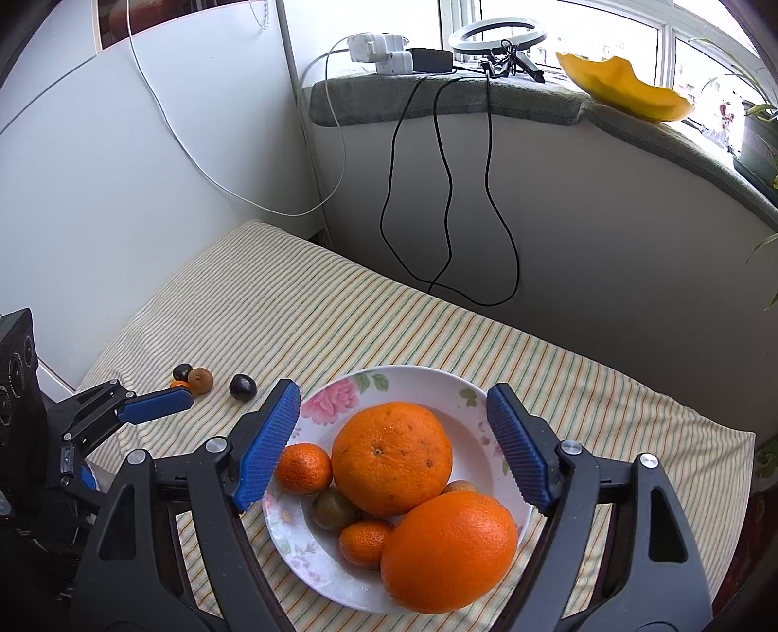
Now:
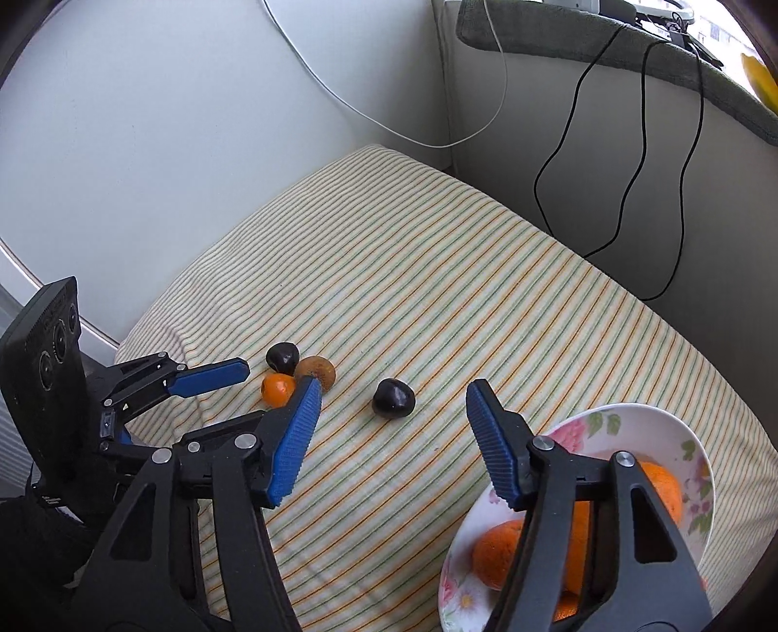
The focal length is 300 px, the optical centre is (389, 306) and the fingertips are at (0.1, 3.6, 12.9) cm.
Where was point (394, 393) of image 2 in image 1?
[241, 381]
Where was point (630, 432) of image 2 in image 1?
[400, 387]
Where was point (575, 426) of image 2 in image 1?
[345, 384]
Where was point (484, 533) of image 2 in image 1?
[282, 455]
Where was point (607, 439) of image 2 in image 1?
[378, 393]
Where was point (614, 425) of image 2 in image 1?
[381, 382]
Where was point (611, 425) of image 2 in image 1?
[379, 383]
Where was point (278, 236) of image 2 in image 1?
[184, 296]
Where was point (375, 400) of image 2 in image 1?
[231, 388]
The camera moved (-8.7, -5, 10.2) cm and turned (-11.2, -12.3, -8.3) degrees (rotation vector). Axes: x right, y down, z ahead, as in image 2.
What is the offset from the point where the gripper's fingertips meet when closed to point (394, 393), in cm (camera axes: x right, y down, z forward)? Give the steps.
Match in image 1: (241, 381)
Lens distortion: noticeable, but triangulation still works here
With the camera's turn undone = (241, 381) rotated by (11.2, 12.3, 8.3) degrees = (312, 302)
Parallax in y = 302 − 393 = -91 px
Pixels from centre = 302 − 306 = -4 px
Depth = (focal length × move down − pixels from centre × move ahead) / parallax = (300 × (-5) − (-4) × 10.2) / (-91) = (-1500 − (-40.8)) / (-91) = -1459.2 / (-91) = 16.0 cm
Right of the camera = (x − centre x) × depth / focal length = (394 − 389) × 16.0 / 300 = 0.3 cm
Down from the camera = (y − centre y) × depth / focal length = (393 − 306) × 16.0 / 300 = 4.6 cm
Offset = (right, down, depth) − fingertips = (0.3, 4.6, 16.0) − (0.1, 3.6, 12.9) = (0.2, 1.0, 3.1) cm
Between the fingers? no
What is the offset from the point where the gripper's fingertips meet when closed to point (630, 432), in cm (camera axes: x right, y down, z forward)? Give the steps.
Match in image 1: (400, 387)
Lens distortion: too large to triangulate
Estimated depth ≈ 11.7 cm
Right of the camera ≈ 13.7 cm
Down from the camera ≈ 7.2 cm
Offset = (right, down, depth) − fingertips = (13.7, 7.2, 11.7) − (0.1, 3.6, 12.9) = (13.6, 3.6, -1.2) cm
Between the fingers? no
